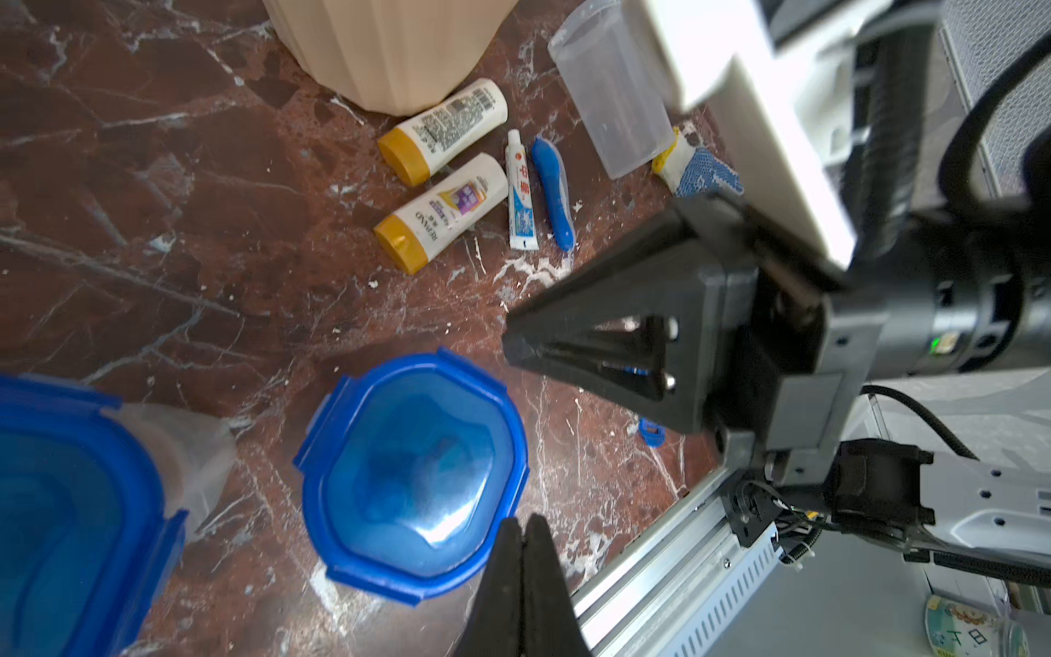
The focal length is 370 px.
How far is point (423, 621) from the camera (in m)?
0.27
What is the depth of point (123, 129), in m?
0.23
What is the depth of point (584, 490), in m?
0.34
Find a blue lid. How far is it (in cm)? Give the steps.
Position in the image: (410, 459)
Edges: (378, 368), (453, 588)
Span in the image = √((453 - 378)² + (588 - 368)²) = 232 px
Physical span ≈ 8.4 cm
Depth = focal length × physical span / span in the image = 370 × 8.4 / 232 = 13.4 cm
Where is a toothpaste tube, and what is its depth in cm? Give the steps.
Position in the image: (520, 199)
Edges: (508, 133), (524, 249)
Span in the image = √((524 - 508)² + (249 - 133)²) = 117 px
Physical span ≈ 10.4 cm
Depth = focal length × physical span / span in the image = 370 × 10.4 / 117 = 32.9 cm
